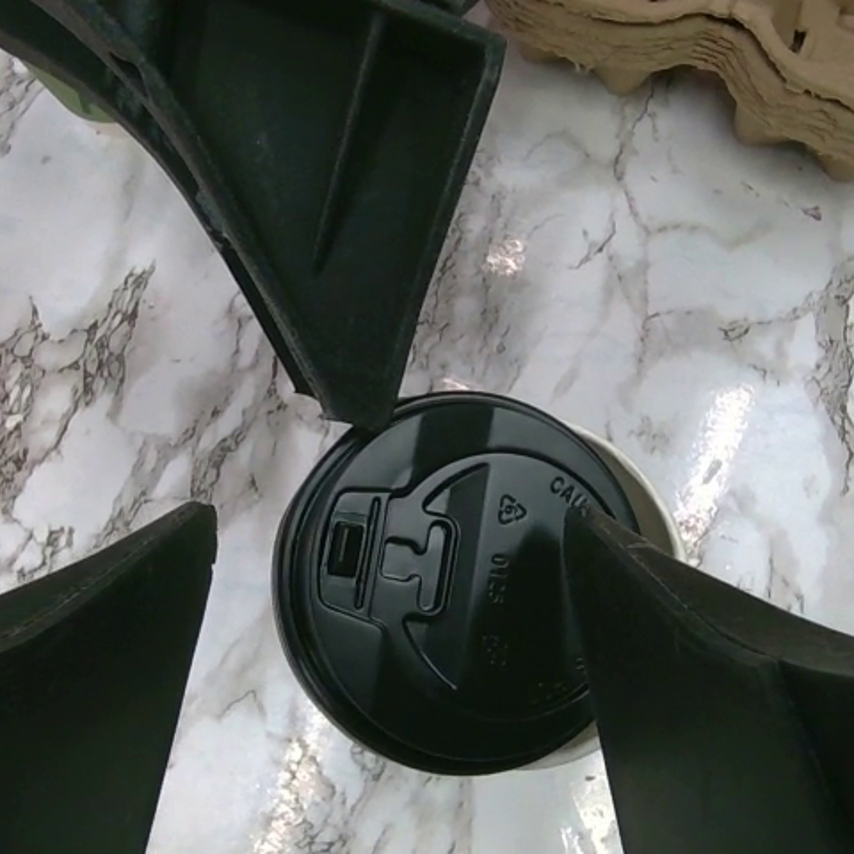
distance, fingertips to the round black plastic lid at <422, 595> - 2 centimetres
